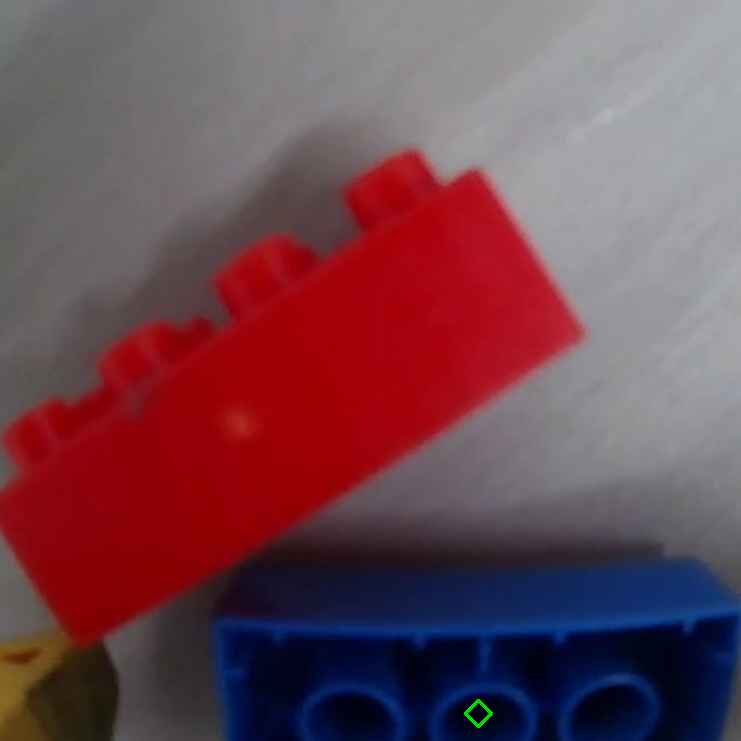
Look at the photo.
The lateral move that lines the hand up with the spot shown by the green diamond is 0.2 inches right.
